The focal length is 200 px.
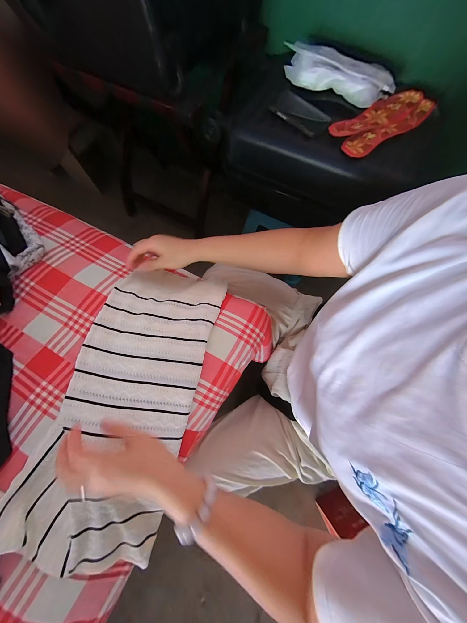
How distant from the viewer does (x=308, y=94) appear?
48.7cm

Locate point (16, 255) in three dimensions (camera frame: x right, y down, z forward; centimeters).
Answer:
(-45.3, -11.8, 42.3)

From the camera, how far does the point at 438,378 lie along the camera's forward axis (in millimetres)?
166

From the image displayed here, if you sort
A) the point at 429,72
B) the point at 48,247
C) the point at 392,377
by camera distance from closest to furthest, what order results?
the point at 392,377, the point at 48,247, the point at 429,72

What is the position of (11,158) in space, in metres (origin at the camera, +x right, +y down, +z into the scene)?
(-1.409, -0.971, 1.287)

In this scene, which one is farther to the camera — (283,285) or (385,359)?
(283,285)

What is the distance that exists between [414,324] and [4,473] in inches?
23.70

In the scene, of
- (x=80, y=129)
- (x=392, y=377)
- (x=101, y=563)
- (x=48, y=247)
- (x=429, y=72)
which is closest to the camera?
(x=392, y=377)

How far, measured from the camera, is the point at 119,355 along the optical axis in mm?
359

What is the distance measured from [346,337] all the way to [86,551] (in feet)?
1.54

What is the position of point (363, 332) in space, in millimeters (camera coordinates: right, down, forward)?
(157, 26, 244)

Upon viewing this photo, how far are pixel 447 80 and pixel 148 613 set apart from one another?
181.1 centimetres

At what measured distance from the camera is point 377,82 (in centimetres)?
44.1

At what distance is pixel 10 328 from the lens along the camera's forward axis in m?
0.39

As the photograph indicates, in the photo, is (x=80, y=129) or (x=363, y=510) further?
(x=80, y=129)

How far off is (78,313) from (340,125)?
0.69 m

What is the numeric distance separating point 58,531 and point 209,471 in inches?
9.16

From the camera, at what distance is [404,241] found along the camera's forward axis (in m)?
0.21

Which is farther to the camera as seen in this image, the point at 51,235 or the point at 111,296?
the point at 51,235

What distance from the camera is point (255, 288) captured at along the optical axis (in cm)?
52.4

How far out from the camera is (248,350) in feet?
1.36

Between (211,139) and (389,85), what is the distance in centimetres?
42.0

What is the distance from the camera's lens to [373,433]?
0.21 meters
